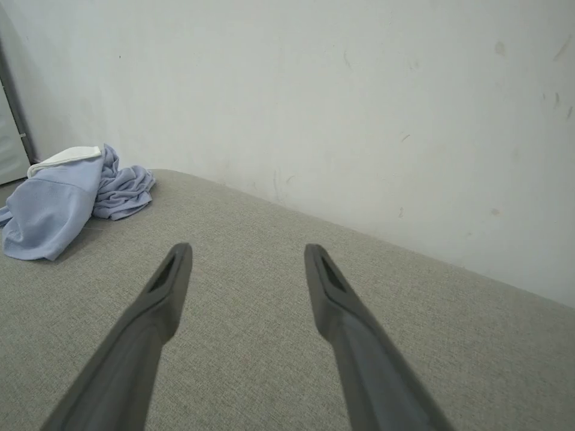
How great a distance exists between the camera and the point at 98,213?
15.88 inches

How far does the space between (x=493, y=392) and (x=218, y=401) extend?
0.700 ft

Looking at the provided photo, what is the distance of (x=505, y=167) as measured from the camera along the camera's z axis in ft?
1.439

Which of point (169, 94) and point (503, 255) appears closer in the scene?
point (503, 255)

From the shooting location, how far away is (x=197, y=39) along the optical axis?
1.977ft

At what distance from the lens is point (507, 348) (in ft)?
0.943

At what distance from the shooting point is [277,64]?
1.773ft

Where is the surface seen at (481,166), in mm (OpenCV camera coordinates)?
(274, -70, 453)

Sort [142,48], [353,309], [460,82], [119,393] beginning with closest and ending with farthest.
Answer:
[119,393] → [353,309] → [460,82] → [142,48]

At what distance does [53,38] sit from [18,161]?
2.561 feet

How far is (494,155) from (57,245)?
582 millimetres

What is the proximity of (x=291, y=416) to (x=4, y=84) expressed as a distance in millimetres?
1800

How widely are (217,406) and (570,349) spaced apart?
331 millimetres

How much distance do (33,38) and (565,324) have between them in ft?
5.143

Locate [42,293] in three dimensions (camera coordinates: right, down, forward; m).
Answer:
(-0.260, 0.084, 0.280)

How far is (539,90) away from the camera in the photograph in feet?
1.263

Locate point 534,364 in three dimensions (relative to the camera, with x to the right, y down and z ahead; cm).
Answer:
(21.5, 13.0, 27.6)

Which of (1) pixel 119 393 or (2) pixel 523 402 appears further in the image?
(2) pixel 523 402

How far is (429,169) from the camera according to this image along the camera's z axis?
1.604 feet

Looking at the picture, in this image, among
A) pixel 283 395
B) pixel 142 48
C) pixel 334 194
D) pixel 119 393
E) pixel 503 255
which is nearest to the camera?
pixel 119 393

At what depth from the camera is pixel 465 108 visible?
1.419 ft

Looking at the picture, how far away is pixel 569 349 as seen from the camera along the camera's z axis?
30.0 cm

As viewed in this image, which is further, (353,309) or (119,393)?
(353,309)
